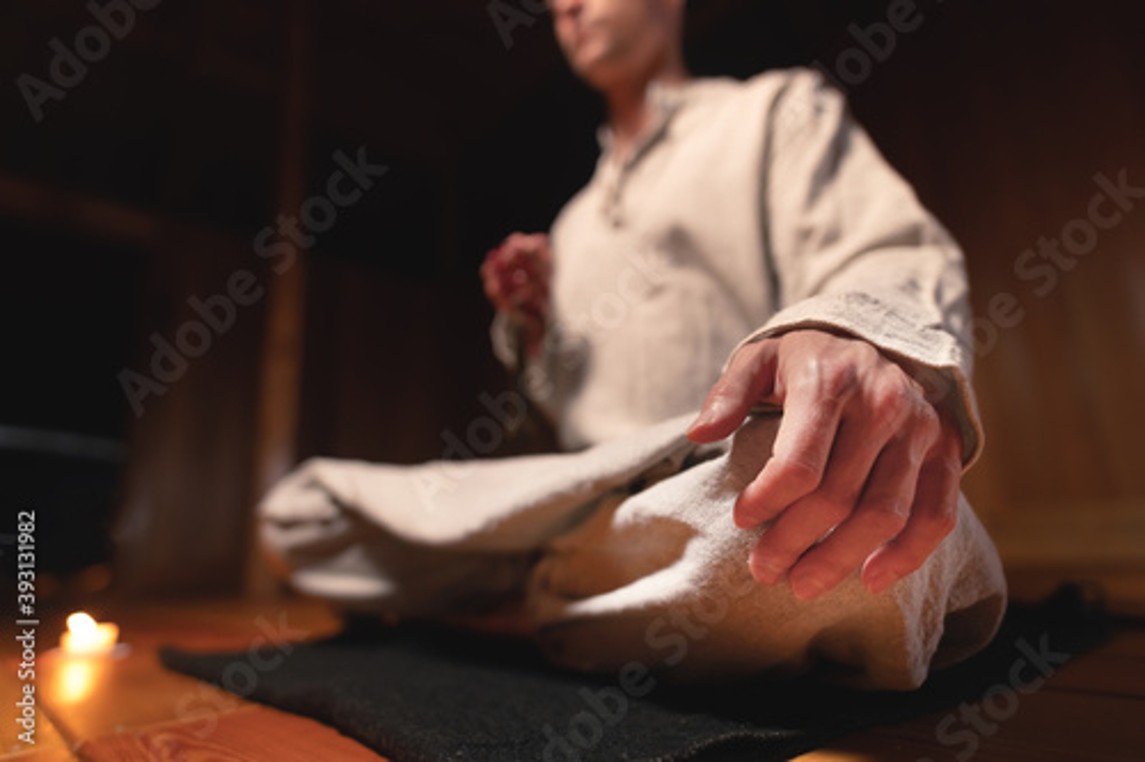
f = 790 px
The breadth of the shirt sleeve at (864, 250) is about 19.8 centimetres.
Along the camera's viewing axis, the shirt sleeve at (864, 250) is 69.2 centimetres out.
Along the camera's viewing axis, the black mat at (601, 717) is 57.2 centimetres out.
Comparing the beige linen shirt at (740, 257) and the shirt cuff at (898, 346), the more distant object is the beige linen shirt.
